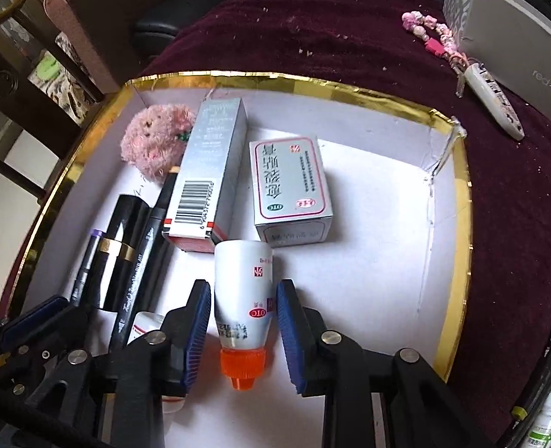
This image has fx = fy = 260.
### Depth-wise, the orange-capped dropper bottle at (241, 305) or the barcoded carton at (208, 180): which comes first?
orange-capped dropper bottle

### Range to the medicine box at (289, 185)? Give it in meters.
0.117

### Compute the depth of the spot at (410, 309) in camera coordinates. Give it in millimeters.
123

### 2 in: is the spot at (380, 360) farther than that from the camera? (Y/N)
Y

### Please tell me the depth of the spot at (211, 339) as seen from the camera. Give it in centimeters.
12.8

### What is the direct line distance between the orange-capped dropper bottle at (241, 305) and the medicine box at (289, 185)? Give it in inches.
2.2

